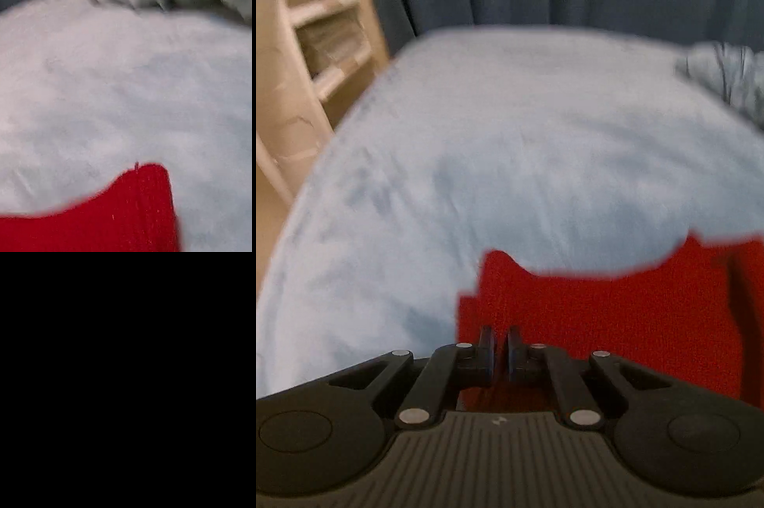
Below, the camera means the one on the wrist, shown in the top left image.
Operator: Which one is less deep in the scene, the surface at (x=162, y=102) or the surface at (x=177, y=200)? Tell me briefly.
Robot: The surface at (x=177, y=200), it seems.
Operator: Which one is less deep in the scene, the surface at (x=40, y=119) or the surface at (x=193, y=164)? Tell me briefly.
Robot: The surface at (x=193, y=164), it seems.
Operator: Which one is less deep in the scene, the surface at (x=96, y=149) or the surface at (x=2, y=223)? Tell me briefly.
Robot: The surface at (x=2, y=223), it seems.
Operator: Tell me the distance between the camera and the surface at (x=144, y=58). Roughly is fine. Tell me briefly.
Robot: Its depth is about 48 cm.
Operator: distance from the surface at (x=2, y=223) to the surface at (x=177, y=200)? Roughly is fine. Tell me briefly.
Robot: ~14 cm
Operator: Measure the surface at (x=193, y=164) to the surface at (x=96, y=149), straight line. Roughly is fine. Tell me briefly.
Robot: Looks like 11 cm.
